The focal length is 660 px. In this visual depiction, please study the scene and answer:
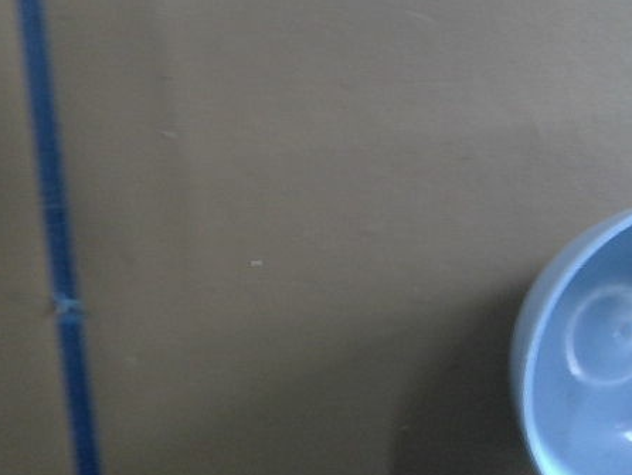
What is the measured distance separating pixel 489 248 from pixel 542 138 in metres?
0.053

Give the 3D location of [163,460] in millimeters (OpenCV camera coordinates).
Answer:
(-63, 92, 281)

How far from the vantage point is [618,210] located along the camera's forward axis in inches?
11.17

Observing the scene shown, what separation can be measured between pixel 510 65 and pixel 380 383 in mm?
146

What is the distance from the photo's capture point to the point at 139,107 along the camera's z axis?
263 millimetres

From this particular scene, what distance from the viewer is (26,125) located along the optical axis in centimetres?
26.1

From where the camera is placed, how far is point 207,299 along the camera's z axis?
0.275 metres

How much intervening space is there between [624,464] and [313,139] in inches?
7.09

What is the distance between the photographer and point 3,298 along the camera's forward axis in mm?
268

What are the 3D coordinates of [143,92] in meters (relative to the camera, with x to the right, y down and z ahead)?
(-0.068, -0.057, 0.263)

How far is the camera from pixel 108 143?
0.264m

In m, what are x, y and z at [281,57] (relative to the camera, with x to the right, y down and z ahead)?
(-0.014, -0.073, 0.265)

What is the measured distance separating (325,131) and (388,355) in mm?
99

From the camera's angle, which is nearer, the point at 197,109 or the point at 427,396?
the point at 197,109

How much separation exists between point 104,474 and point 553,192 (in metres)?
0.222

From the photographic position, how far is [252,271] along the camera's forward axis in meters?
0.275

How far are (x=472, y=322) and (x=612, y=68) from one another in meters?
0.125

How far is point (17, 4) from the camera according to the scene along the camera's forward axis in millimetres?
255

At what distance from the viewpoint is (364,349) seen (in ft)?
0.927

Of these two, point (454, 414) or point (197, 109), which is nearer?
point (197, 109)
